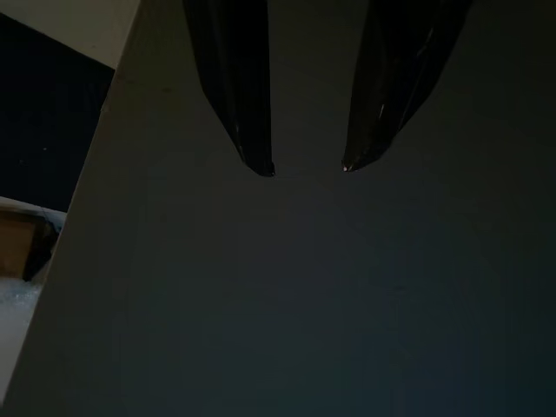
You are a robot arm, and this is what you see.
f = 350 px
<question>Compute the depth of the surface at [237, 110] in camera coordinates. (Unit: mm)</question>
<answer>78 mm</answer>
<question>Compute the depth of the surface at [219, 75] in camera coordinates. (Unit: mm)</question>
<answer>71 mm</answer>
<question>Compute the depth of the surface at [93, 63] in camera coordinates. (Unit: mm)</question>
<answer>933 mm</answer>
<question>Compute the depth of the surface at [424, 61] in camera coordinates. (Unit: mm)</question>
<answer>69 mm</answer>
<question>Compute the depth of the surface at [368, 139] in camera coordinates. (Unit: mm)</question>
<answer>86 mm</answer>
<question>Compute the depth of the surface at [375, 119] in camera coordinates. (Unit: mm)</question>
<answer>81 mm</answer>
